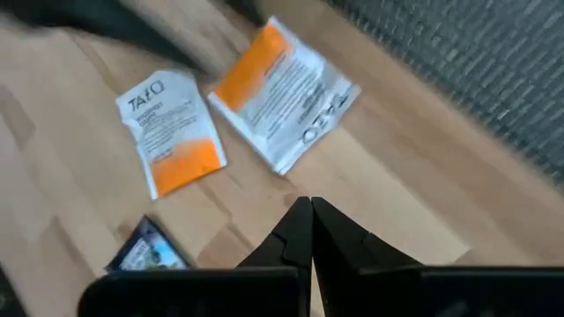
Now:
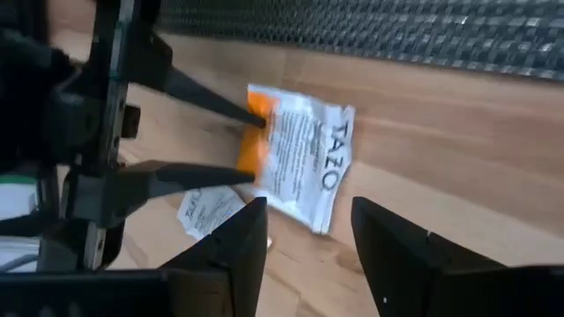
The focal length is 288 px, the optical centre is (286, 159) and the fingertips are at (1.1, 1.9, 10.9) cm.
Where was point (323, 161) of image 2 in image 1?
[313, 118]
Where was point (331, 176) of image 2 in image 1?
[311, 133]
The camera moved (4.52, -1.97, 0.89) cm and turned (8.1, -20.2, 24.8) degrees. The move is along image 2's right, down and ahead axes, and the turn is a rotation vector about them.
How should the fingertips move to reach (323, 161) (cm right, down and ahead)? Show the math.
Same point in image 1: (313, 118)
Lens distortion: small
With the camera's turn undone = (313, 118) rotated by (-8.1, 20.2, -24.8) degrees = (406, 125)
Shift in x = 406 - 323 = 83 px
Pixels from centre = 406 - 286 = 120 px
Depth = (focal length × move right - pixels from centre × move ahead) / shift = (288 × 4.52 - 120 × 0.89) / 83 = (1301.76 - 106.8) / 83 = 1194.96 / 83 = 14.4 cm
Right of the camera = (x - centre x) × depth / focal length = (323 - 286) × 14.4 / 288 = 1.9 cm
Down from the camera = (y - centre y) × depth / focal length = (161 - 159) × 14.4 / 288 = 0.1 cm
Offset = (right, down, depth) - fingertips = (1.9, 0.1, 14.4) - (1.1, 1.9, 10.9) = (0.8, -1.8, 3.5) cm
Between the fingers? no
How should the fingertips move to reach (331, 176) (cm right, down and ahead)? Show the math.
Same point in image 1: (311, 133)
Lens distortion: small
With the camera's turn undone = (311, 133) rotated by (-8.1, 20.2, -24.8) degrees = (412, 140)
Shift in x = 412 - 331 = 81 px
Pixels from centre = 412 - 286 = 126 px
Depth = (focal length × move right - pixels from centre × move ahead) / shift = (288 × 4.52 - 126 × 0.89) / 81 = (1301.76 - 112.14) / 81 = 1189.62 / 81 = 14.7 cm
Right of the camera = (x - centre x) × depth / focal length = (331 - 286) × 14.7 / 288 = 2.3 cm
Down from the camera = (y - centre y) × depth / focal length = (176 - 159) × 14.7 / 288 = 0.9 cm
Offset = (right, down, depth) - fingertips = (2.3, 0.9, 14.7) - (1.1, 1.9, 10.9) = (1.2, -1.0, 3.8) cm
Between the fingers? no
